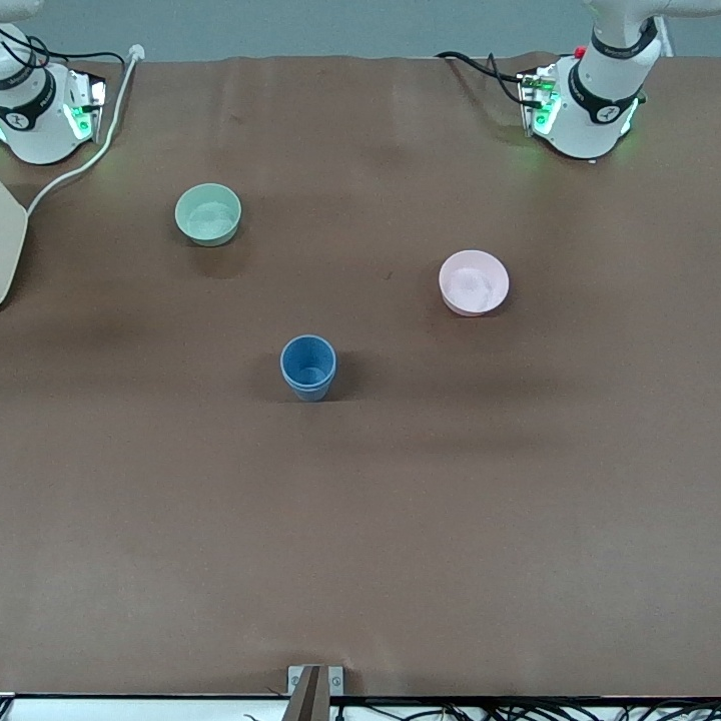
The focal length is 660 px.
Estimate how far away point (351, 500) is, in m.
1.059
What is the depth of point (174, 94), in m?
1.359
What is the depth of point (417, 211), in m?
1.246
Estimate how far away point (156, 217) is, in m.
1.255
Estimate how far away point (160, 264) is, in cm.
121.8
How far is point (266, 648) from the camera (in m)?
0.979
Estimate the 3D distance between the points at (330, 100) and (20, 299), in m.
0.717
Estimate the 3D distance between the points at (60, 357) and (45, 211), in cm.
30.6
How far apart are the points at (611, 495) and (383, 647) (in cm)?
43.4
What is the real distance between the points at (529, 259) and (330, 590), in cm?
67.9
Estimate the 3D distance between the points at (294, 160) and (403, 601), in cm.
82.2
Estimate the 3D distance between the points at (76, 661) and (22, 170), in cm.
90.4
